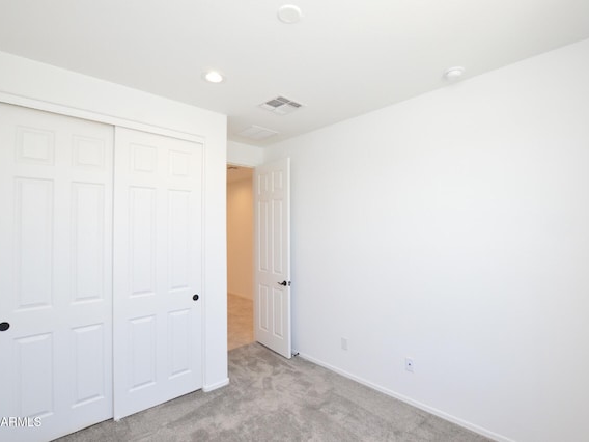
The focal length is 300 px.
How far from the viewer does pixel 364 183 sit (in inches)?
118

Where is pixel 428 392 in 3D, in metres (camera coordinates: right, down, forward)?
(1.13, 1.44, 2.47)

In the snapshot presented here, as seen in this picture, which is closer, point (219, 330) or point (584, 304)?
point (584, 304)

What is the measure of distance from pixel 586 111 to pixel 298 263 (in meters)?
2.85

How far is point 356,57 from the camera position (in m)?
1.99

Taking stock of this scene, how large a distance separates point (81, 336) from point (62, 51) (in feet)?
6.59

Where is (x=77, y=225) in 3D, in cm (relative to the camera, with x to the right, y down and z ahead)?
(-164, 4, 227)

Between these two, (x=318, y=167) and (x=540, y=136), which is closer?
(x=540, y=136)

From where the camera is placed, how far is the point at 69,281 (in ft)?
7.35

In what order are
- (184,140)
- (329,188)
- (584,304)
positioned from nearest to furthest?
(584,304), (184,140), (329,188)

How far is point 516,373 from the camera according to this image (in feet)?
6.63

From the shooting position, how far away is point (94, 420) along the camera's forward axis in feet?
7.61

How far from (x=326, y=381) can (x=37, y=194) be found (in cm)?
294

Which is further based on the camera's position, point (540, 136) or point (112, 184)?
point (112, 184)

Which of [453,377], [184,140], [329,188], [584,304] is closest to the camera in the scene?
[584,304]

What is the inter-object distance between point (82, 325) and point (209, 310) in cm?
100

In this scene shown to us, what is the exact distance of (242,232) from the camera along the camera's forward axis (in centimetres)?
671

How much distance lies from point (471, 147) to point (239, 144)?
9.03 feet

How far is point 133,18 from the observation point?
1634 millimetres

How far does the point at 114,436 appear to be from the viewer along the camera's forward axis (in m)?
2.20

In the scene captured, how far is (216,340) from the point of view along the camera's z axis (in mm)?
2917

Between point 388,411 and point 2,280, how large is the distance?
9.91 ft

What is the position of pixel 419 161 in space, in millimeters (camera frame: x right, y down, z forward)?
(1096, -522, 2570)
